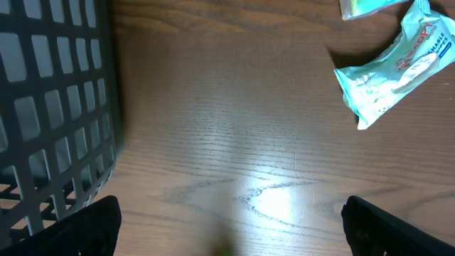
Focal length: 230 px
Estimate the sideways and vertical offset of the teal wipes packet located at (377,84) from the gripper's line of sight.
0.139 m to the right, then 0.015 m up.
How far forward along the gripper's pointing direction does the teal wipes packet located at (377,84) sit relative to the gripper's fingertips?
0.141 m.
